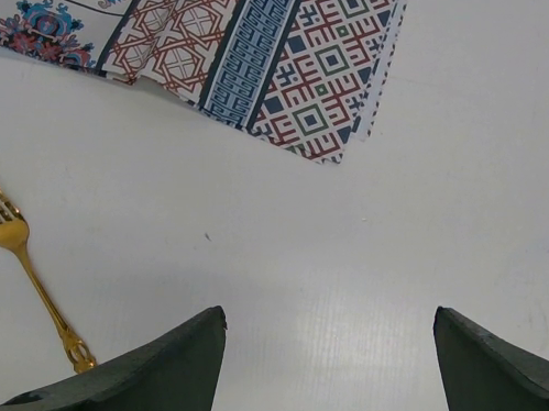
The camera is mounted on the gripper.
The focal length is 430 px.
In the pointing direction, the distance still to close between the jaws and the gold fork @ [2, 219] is 0.15 meters.
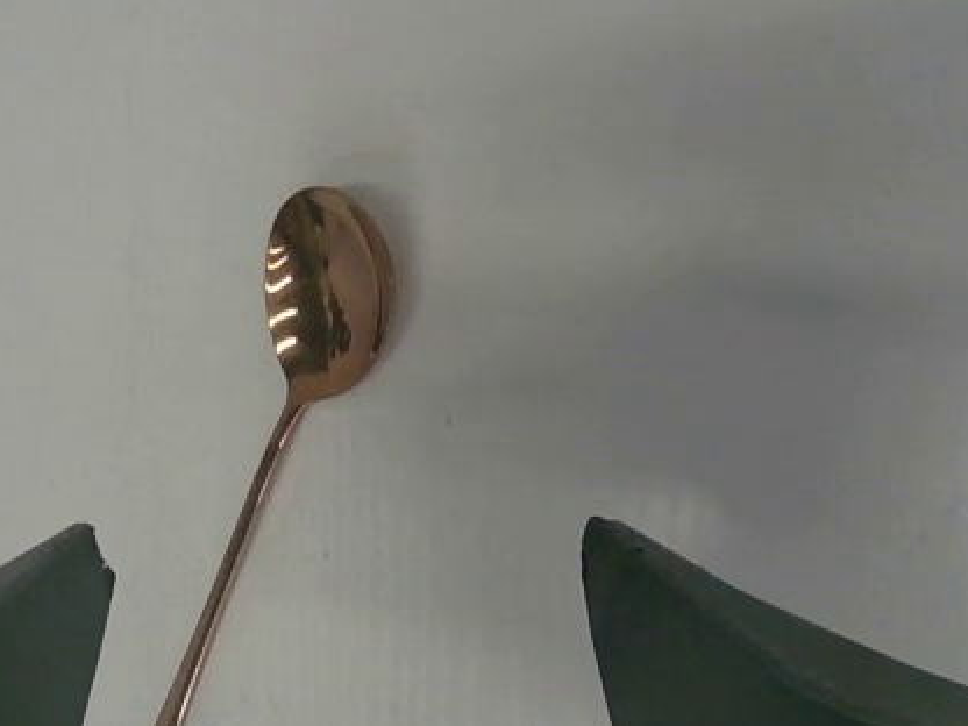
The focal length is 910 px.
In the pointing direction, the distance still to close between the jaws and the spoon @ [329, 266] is 0.08 meters.
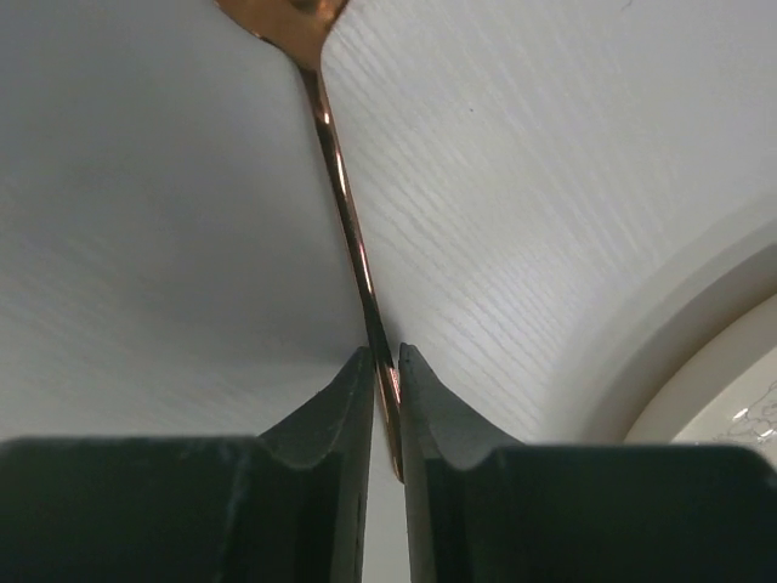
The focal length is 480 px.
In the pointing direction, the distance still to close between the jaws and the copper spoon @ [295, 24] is 0.03 meters.
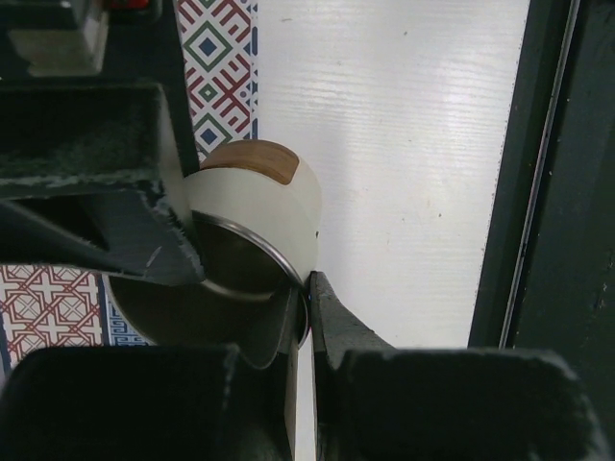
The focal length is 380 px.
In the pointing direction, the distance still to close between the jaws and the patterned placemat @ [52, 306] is 0.07 meters.
